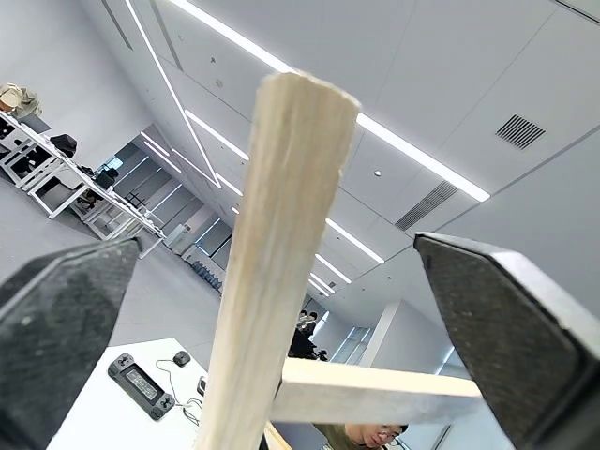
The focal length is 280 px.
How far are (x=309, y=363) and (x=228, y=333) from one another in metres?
0.057

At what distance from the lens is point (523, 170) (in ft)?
5.964

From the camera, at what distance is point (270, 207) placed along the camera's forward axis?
7.5 cm

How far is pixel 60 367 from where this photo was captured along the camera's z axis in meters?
0.067

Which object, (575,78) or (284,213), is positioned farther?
(575,78)

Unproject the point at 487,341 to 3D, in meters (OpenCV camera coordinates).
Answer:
(0.048, 0.027, 0.071)

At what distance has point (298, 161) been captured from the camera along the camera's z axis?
0.237ft

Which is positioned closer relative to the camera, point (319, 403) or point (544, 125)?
point (319, 403)

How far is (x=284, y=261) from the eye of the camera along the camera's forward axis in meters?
0.081

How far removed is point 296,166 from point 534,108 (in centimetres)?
207.1

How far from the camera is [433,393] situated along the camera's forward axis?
155mm

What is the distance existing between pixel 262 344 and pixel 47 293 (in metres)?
0.058

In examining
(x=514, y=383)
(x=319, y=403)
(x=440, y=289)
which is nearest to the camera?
(x=514, y=383)

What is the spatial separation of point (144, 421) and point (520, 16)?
2.109m

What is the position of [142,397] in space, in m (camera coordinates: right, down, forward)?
(-0.351, 0.386, 0.664)

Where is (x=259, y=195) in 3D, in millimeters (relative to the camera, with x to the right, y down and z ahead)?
(-9, -10, 75)

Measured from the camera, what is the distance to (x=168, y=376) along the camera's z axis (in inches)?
32.63

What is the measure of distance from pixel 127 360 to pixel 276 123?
2.709 feet

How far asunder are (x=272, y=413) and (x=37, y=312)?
0.321ft

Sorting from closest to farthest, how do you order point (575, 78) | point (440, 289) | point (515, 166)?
point (440, 289) < point (575, 78) < point (515, 166)

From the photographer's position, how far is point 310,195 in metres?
0.076

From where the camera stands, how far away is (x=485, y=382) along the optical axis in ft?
0.239

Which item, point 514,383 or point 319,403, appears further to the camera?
point 319,403
